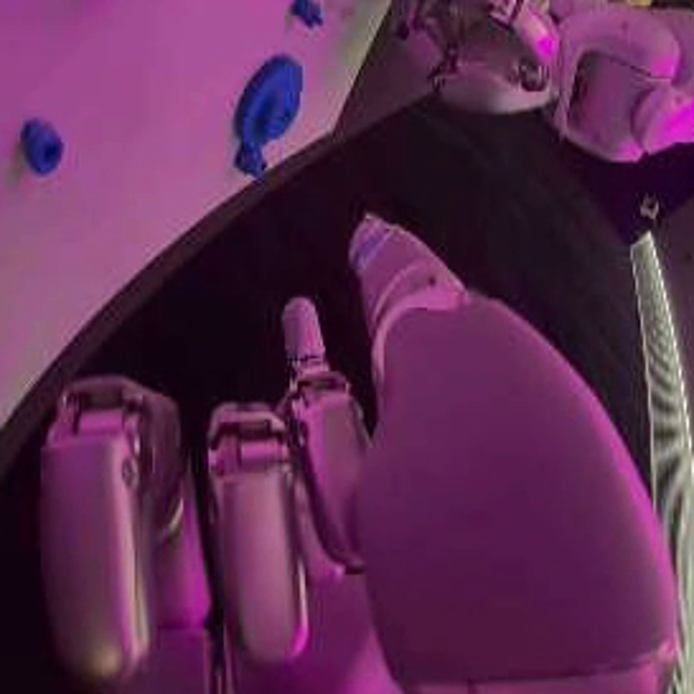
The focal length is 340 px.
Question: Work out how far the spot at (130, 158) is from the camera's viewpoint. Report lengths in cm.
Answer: 15.8 centimetres.

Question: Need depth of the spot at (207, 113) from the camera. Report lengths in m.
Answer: 0.190 metres.

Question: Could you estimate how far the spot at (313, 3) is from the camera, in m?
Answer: 0.181 metres.

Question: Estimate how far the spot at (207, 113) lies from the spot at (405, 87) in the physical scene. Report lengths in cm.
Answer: 43.3 centimetres.

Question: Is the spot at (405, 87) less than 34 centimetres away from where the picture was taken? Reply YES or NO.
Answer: NO.

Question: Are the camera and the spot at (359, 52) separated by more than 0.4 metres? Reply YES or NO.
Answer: NO.

